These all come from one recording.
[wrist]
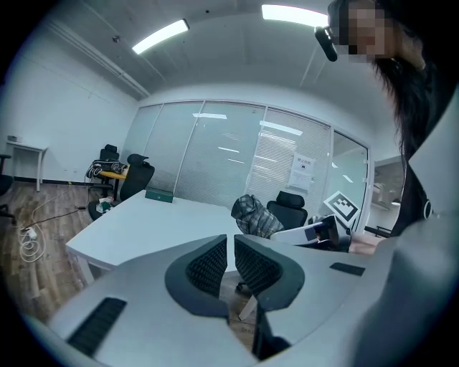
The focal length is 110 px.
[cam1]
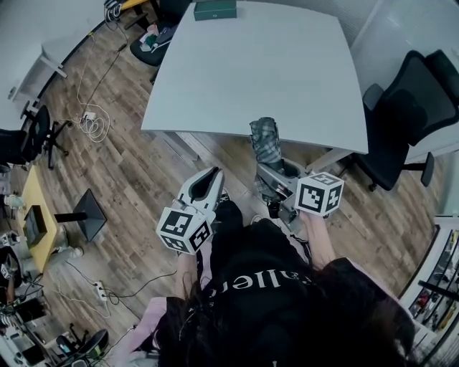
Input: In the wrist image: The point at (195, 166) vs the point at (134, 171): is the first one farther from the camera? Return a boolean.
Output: true
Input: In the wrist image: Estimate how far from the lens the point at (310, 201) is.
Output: 1.24 metres
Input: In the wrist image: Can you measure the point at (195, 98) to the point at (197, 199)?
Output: 1.82 metres
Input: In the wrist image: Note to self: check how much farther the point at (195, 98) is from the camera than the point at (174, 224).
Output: 1.09 metres
